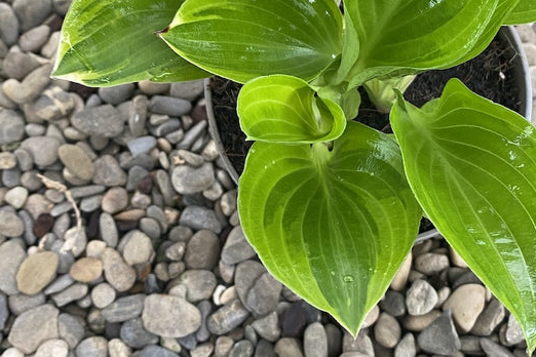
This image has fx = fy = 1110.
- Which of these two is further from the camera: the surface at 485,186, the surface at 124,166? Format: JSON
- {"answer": "surface at 124,166"}
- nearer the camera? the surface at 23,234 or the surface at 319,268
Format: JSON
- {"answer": "surface at 319,268"}
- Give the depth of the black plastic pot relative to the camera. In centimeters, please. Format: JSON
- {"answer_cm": 59.0}
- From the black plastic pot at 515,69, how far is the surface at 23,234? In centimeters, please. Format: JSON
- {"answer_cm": 29.2}
